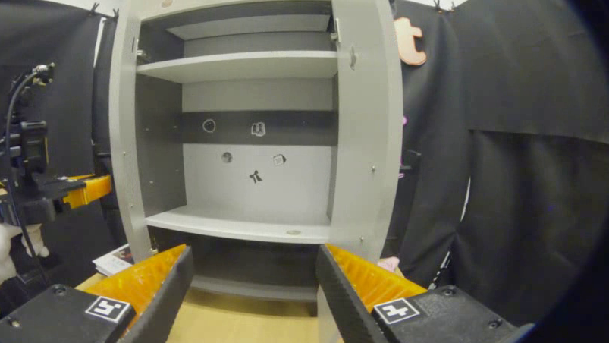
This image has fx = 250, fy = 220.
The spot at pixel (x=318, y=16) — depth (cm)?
Roughly 54.4 cm.
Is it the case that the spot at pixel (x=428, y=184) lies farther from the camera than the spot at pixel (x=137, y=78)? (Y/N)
Y.
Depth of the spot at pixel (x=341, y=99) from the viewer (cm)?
Roughly 49.7 cm.
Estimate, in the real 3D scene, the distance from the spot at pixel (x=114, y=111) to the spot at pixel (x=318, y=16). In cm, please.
Roughly 59.7 cm.
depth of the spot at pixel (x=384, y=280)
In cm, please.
Roughly 10.6 cm.
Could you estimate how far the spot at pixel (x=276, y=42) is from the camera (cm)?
Roughly 70.7 cm.
